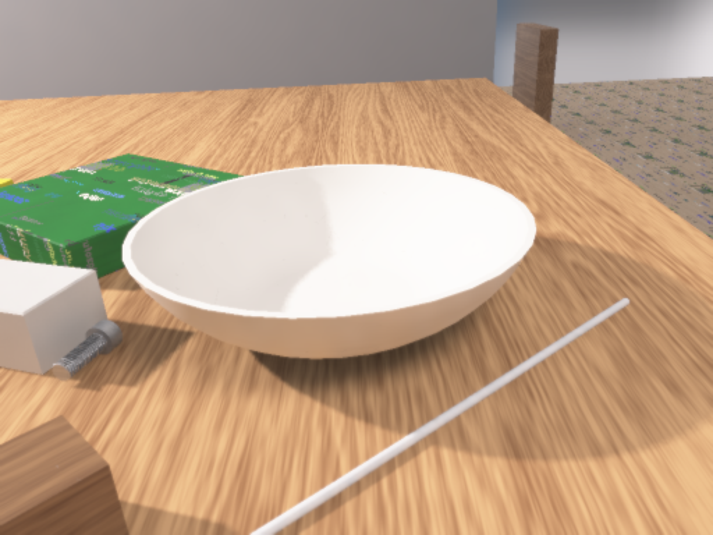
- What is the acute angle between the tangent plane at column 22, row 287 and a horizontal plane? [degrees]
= 0
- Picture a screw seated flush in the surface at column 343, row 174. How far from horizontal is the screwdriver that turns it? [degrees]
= 24
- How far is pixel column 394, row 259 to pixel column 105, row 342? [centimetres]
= 13.9
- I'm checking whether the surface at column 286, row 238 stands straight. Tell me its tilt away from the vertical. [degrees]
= 52
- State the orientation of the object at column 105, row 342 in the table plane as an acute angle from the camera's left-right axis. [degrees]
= 74
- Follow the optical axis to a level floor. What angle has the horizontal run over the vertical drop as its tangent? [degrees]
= 65
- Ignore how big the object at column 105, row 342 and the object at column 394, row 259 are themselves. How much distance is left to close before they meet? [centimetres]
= 2.3
